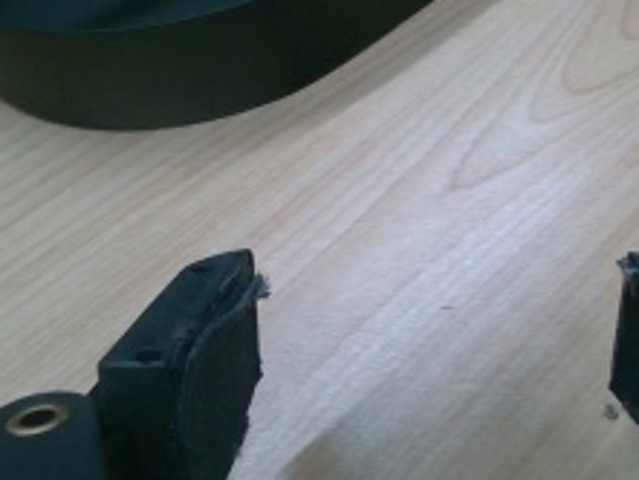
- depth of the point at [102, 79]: 165 millimeters
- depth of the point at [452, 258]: 139 millimeters
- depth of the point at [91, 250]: 155 millimeters
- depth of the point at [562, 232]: 138 millimeters
